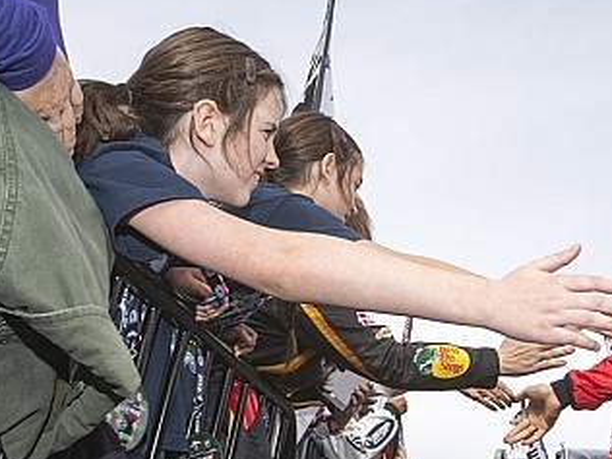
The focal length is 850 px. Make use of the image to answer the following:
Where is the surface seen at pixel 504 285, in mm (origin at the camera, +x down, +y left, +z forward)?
(86, -303, 1272)

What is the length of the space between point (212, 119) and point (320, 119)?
113cm

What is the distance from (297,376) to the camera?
115 inches

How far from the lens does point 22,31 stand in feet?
3.80

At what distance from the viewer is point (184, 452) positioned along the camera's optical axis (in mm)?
2071

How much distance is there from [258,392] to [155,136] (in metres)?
0.83

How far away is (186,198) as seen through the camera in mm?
1445

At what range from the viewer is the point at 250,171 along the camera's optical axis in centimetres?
227

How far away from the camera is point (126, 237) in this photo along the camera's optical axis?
1533mm

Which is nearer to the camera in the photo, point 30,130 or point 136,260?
point 30,130

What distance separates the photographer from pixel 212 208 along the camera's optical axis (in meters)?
1.45

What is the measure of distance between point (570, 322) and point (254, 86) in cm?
128

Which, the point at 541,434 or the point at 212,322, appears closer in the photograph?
the point at 212,322

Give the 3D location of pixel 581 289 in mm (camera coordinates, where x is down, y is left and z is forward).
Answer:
(91, -421, 1261)

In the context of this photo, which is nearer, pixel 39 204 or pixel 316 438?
pixel 39 204

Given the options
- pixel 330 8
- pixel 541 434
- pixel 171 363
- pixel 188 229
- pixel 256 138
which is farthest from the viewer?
pixel 330 8

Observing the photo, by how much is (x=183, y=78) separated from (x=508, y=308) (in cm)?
130

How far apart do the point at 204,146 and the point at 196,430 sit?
27.9 inches

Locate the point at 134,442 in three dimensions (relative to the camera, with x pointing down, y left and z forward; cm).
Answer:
(43, 34, 175)

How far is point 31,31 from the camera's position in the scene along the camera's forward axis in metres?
1.18

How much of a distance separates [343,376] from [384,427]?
705 millimetres

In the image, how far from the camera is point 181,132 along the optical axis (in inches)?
88.3

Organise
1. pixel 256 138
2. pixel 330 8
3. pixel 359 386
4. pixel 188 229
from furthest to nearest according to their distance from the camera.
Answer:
pixel 330 8, pixel 359 386, pixel 256 138, pixel 188 229
